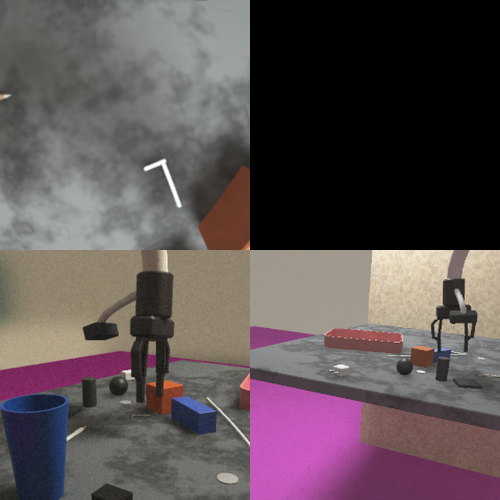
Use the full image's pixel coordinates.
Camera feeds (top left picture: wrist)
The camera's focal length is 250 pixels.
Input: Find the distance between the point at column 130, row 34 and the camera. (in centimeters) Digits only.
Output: 13.4
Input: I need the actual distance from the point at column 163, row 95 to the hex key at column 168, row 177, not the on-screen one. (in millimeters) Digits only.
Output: 48
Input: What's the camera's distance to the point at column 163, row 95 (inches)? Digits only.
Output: 5.5
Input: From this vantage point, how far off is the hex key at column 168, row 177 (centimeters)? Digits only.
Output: 14.5
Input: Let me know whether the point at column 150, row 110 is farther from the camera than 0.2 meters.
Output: nope
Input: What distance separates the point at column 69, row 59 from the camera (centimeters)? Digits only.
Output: 13.6
